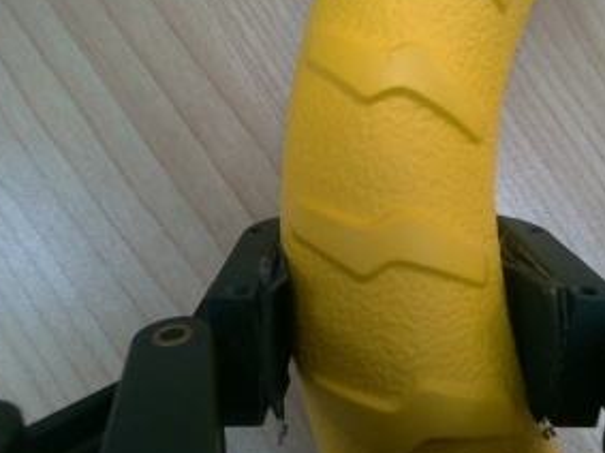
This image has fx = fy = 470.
Q: What's the depth to point (249, 88)?
A: Around 114 mm.
Q: Is point (328, 65) nearer to the point the photo was taken from than point (599, 225)?
A: yep
Q: Point (486, 28) or point (73, 191), farther from camera?
A: Point (73, 191) is further away.
Q: Tell me the distance from the viewpoint to point (244, 189).
A: I'd say 113 mm.
Q: I want to know how far point (285, 451) is from the camera.
A: Approximately 110 mm.
